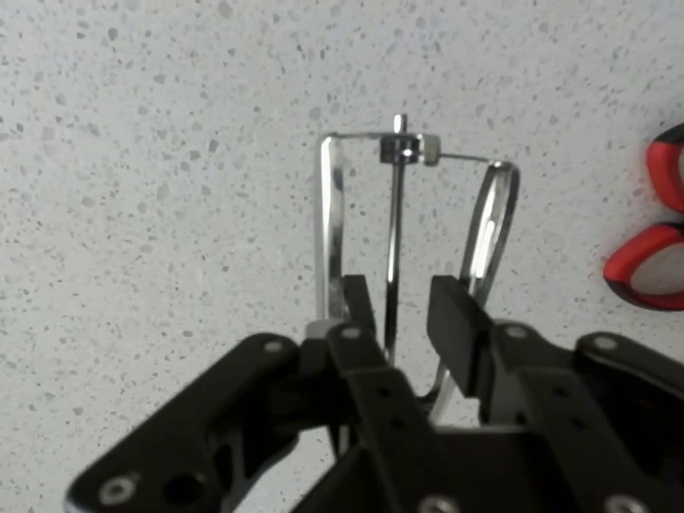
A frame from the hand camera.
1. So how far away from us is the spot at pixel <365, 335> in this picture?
12.9 centimetres
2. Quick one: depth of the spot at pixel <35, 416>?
22.4 centimetres
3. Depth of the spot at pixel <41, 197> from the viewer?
19.4 centimetres
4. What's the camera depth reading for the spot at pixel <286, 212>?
21.9 centimetres
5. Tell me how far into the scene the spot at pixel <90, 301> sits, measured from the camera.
21.2 centimetres
